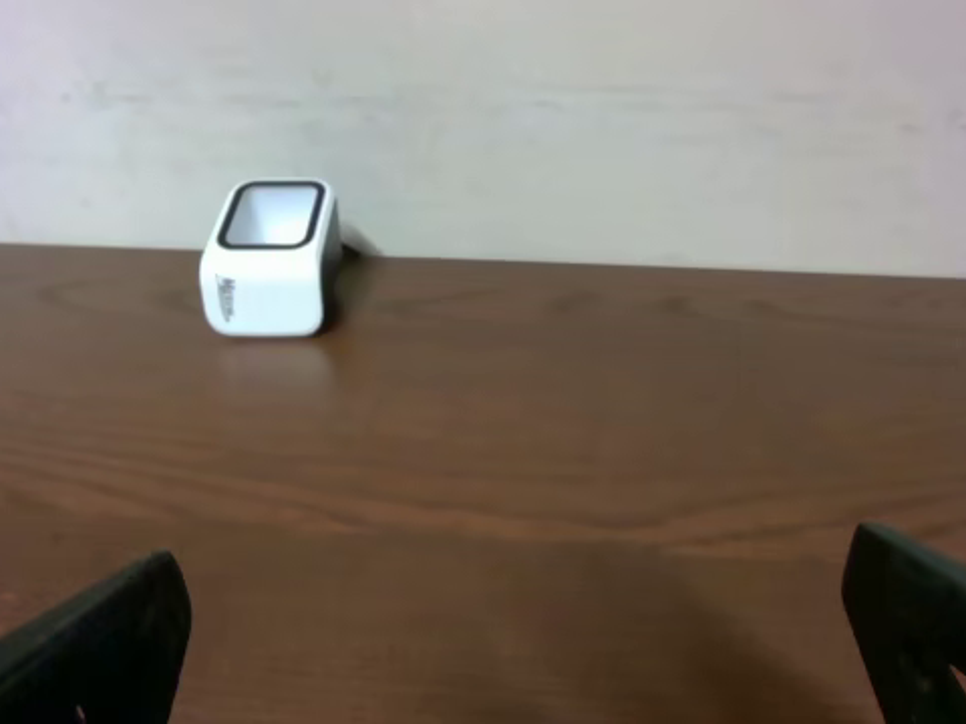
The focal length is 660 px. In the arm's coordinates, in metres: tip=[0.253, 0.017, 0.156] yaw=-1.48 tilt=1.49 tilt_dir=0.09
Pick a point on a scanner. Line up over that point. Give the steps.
Scanner: at (274, 258)
Where the gripper would land: below the image
Error right in the image ≈ -0.160 m
Error up in the image ≈ 0.367 m
Image right, in the arm's axes = (cos(yaw), sin(yaw)) = (cos(-1.48), sin(-1.48)) = (0.091, -0.996)
Image up, in the arm's axes = (-sin(yaw), cos(yaw)) = (0.996, 0.091)
Move = error right × image right + error up × image up = -0.160 × (0.091, -0.996) + 0.367 × (0.996, 0.091) = (0.351, 0.193) m
Target = tip + move = (0.253, 0.017) + (0.351, 0.193) = (0.604, 0.210) m
Length of the move = √(0.351² + 0.193²) = 0.401 m
Lined up to begin with (within 0.02 m)? 0.401 ≥ 0.02, so no
